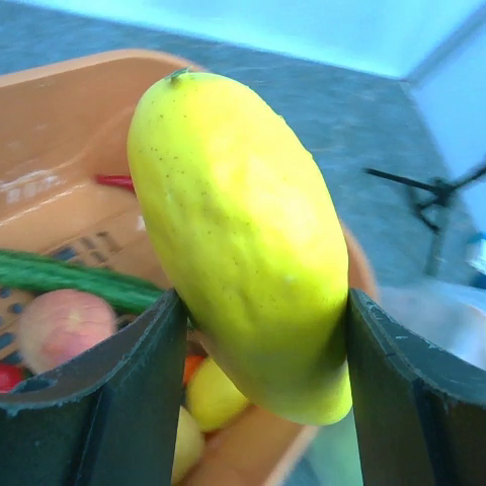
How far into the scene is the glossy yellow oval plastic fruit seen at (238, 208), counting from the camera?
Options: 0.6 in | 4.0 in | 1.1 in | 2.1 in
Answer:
4.0 in
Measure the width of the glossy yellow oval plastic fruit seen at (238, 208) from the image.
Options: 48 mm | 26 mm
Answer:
48 mm
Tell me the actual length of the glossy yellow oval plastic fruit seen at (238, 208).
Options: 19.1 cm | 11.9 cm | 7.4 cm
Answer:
11.9 cm
